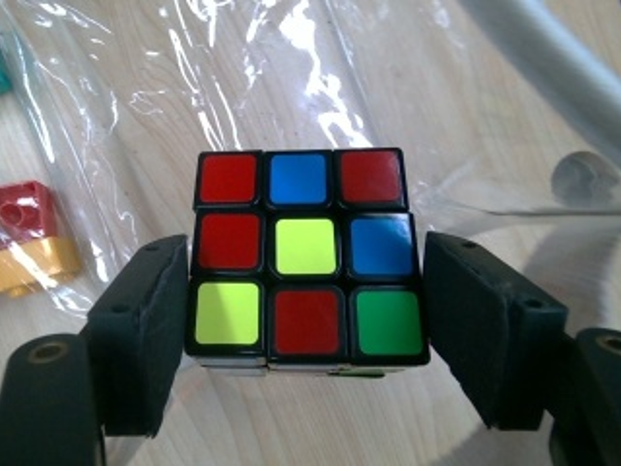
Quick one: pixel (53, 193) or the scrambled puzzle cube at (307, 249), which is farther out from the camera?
Pixel (53, 193).
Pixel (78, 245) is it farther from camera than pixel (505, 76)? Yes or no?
No.
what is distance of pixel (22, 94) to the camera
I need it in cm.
22.2 centimeters.
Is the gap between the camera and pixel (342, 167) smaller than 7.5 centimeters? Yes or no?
No.
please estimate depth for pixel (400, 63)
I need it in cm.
28.2 centimeters.
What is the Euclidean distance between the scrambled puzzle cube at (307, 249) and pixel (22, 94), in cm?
21.7 centimeters.
